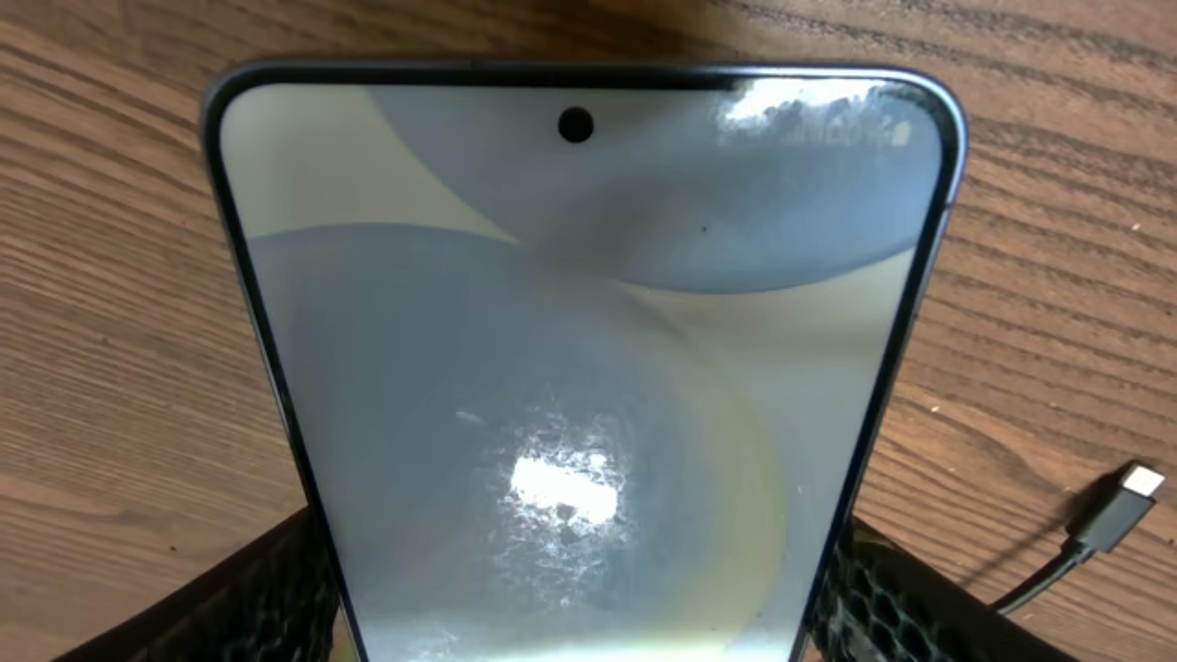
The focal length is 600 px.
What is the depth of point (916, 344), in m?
0.146
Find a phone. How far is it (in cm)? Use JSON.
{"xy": [585, 260], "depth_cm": 6.4}
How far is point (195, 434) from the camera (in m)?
0.186
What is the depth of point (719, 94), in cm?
5.7
